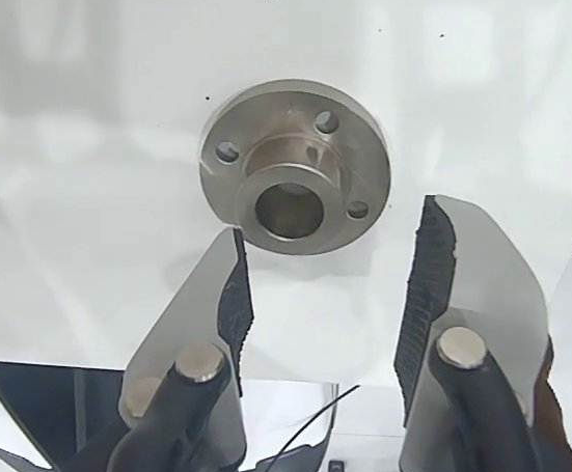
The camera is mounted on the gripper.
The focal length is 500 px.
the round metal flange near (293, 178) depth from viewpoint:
13.1 cm
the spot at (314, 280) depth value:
17.9 cm
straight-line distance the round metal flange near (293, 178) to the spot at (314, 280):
5.7 cm
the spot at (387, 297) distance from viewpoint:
18.1 cm
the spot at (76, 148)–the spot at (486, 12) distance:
12.2 cm
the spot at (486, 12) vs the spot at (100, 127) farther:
The spot at (100, 127)
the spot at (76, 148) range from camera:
15.6 cm
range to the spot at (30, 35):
13.7 cm
